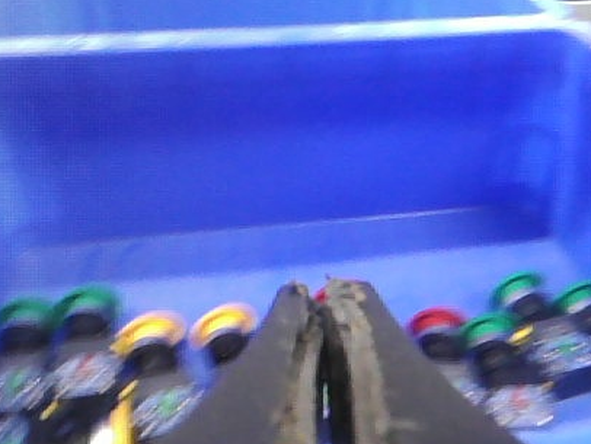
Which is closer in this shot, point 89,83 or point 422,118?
point 89,83

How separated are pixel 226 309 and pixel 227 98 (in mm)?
140

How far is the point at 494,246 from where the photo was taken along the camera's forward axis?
54.6 cm

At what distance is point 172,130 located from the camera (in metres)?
0.487

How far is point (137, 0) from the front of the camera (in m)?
0.754

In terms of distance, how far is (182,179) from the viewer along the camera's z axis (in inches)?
20.28

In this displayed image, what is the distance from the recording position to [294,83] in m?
0.479

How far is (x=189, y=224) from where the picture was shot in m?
0.543

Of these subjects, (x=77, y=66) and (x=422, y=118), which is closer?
(x=77, y=66)

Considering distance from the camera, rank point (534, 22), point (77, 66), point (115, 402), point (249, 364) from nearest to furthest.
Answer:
point (249, 364)
point (115, 402)
point (77, 66)
point (534, 22)

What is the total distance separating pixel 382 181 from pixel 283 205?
0.257 ft

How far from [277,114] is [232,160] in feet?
0.160

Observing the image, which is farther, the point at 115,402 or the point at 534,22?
the point at 534,22

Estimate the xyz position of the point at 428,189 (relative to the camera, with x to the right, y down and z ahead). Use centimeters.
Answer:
(10.5, -2.5, 55.8)

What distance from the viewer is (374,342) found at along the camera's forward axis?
0.305 ft

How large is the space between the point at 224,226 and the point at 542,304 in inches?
9.29

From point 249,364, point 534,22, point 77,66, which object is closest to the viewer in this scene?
point 249,364

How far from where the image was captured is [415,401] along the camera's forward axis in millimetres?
77

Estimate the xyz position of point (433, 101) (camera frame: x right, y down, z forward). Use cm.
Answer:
(9.9, -8.7, 50.6)

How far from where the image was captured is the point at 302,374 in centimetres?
9.0

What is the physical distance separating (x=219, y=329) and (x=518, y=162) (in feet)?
0.893

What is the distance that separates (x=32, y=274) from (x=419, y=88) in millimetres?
302

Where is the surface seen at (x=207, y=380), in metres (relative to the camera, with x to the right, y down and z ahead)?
(-0.052, 0.094, 0.439)
